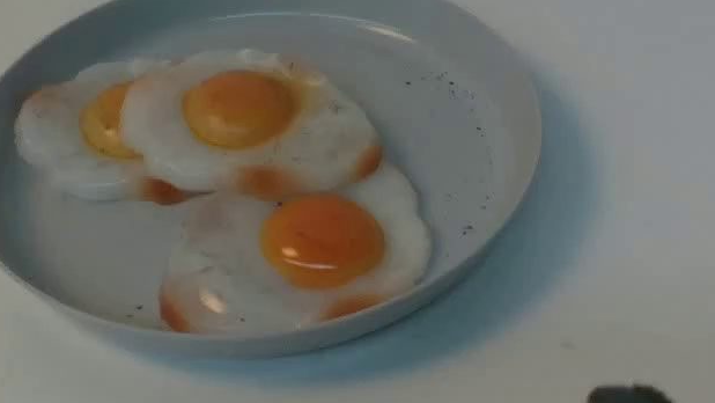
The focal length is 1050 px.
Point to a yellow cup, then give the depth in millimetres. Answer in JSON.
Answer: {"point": null, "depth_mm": null}
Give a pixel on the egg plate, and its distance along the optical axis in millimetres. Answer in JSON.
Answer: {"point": [462, 100], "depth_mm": 369}
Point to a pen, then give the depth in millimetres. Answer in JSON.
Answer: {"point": null, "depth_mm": null}
